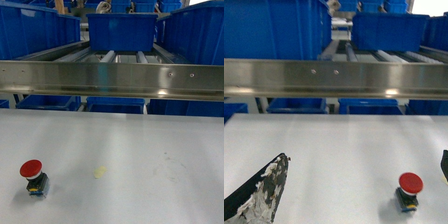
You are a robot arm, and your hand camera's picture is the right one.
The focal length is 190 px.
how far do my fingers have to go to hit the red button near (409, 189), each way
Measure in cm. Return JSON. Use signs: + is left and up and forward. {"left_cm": -8.1, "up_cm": -17.4, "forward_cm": 11.8}
